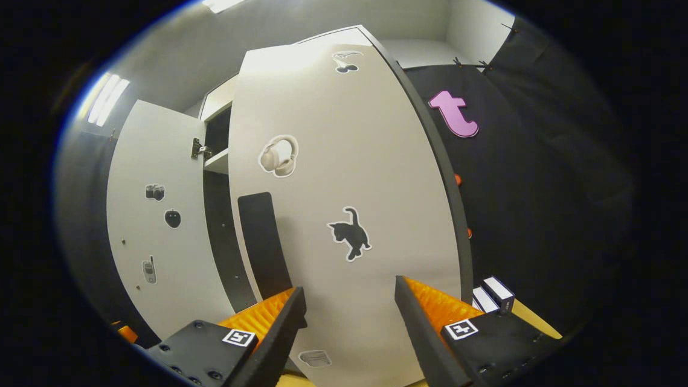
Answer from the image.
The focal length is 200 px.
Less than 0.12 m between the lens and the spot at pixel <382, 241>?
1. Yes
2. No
2
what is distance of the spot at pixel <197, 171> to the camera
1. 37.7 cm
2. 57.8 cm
1
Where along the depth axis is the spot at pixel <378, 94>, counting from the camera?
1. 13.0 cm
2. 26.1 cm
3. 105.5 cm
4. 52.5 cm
2
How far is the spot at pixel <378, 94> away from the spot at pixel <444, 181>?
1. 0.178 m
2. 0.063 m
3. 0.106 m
1
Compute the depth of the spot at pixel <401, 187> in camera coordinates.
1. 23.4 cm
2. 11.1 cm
1
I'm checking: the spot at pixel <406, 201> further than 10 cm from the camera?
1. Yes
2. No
1
